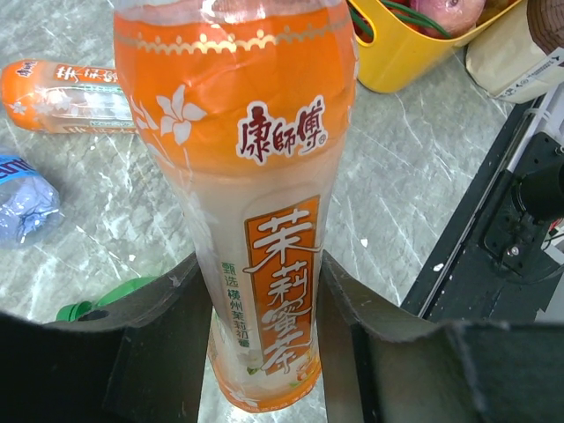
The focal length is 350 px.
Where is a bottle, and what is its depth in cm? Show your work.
Pixel: (51, 97)
Edge pixels: (67, 64), (67, 132)
Size in pixels = 132 − 64 = 68 px
Physical size ≈ 6.0 cm
Distance = focal length × physical size / size in pixels = 350 × 6.0 / 68 = 30.9 cm
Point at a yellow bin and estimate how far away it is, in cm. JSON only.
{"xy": [400, 53], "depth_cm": 35.0}
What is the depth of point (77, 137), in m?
0.35
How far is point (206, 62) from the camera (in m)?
0.06
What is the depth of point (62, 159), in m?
0.34
